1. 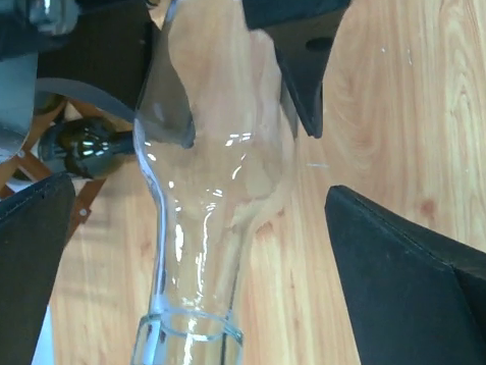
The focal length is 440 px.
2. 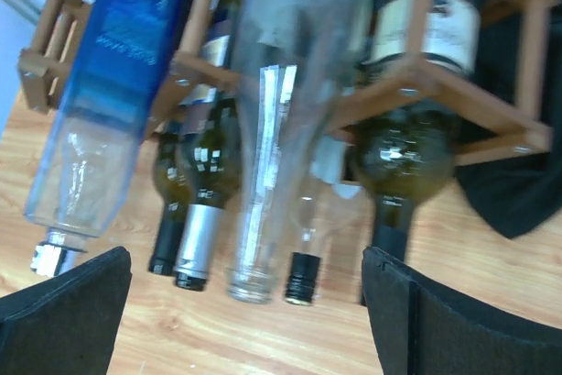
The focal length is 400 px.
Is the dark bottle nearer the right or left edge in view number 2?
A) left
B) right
B)
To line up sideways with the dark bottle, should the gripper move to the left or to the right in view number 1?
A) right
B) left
B)
